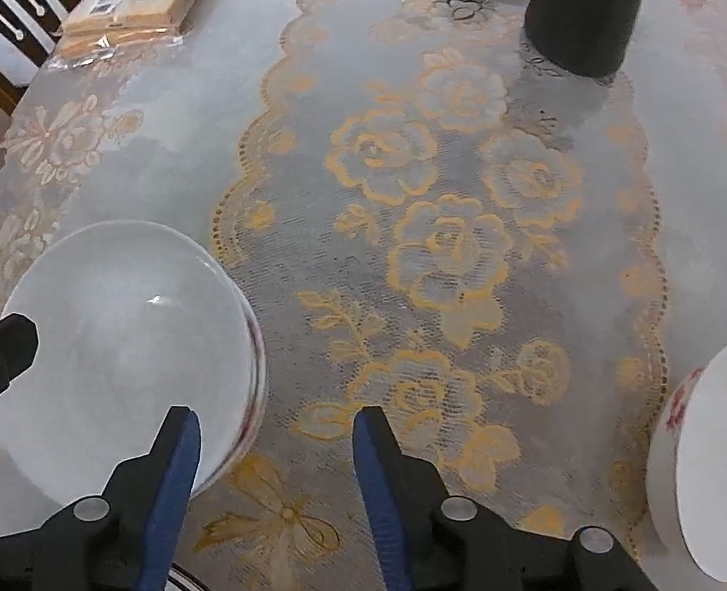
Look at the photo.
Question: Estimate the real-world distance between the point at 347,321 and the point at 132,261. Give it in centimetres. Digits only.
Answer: 12.1

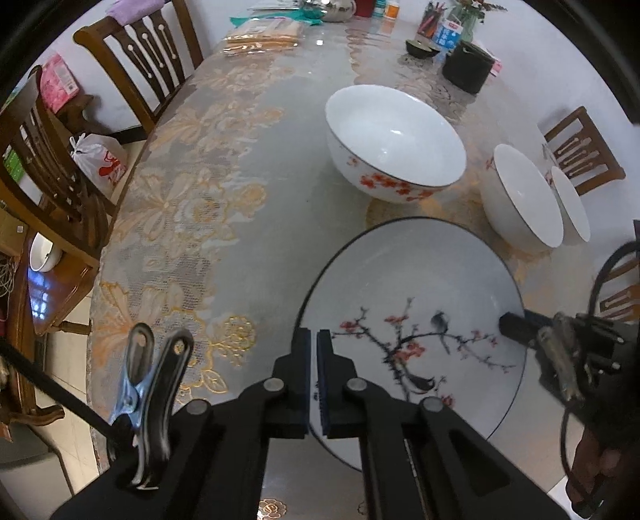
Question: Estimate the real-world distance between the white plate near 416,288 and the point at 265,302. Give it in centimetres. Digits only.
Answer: 11.0

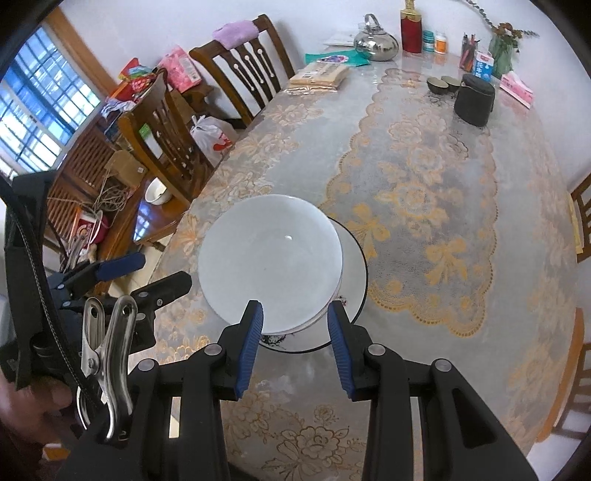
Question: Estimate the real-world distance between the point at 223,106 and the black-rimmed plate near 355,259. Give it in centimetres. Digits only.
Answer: 178.2

